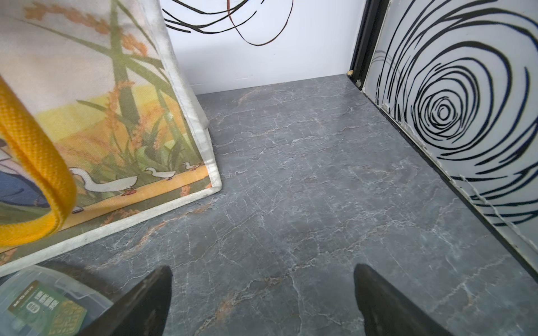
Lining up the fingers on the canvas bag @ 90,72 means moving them 0.124 m left and 0.084 m up.
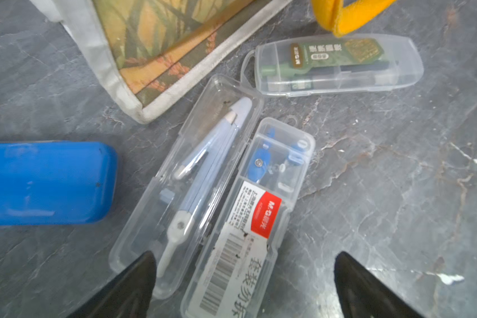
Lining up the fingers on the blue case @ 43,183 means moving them 0.130 m left and 0.016 m up.
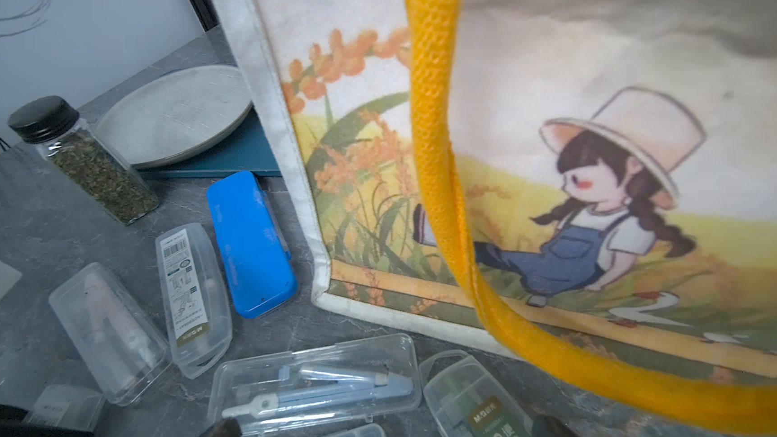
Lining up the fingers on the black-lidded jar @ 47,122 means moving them 0.274 m left and 0.073 m up.
